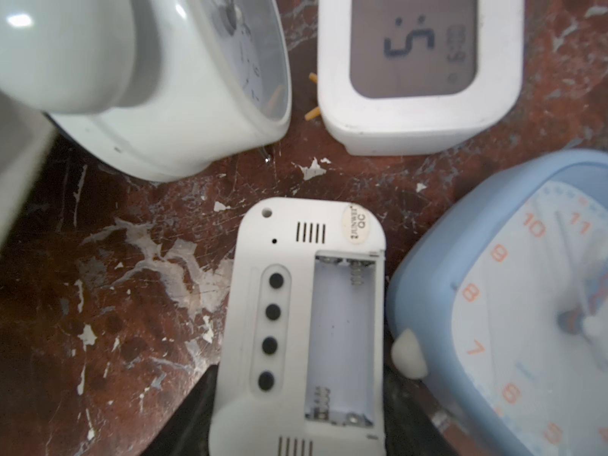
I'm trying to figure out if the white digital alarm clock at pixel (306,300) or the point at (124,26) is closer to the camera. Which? point at (124,26)
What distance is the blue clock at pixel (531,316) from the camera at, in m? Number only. 0.087
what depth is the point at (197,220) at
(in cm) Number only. 13.0
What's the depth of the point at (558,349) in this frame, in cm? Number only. 8.6
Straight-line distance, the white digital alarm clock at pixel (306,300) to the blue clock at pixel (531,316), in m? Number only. 0.074
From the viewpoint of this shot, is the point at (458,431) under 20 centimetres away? Yes
